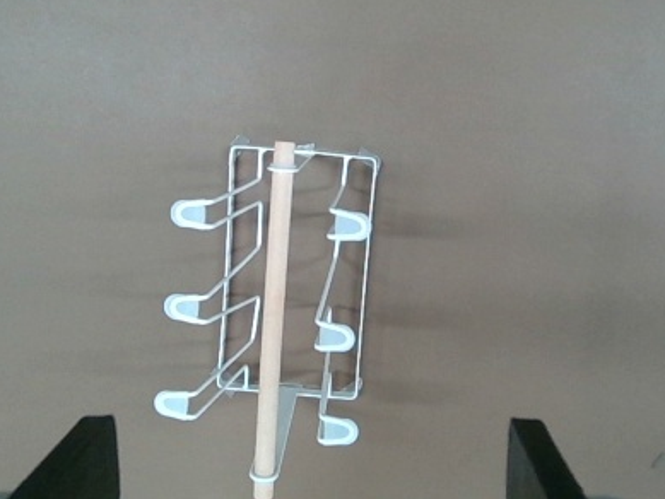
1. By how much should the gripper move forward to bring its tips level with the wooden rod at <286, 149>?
27.4 cm
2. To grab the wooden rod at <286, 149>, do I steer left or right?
left
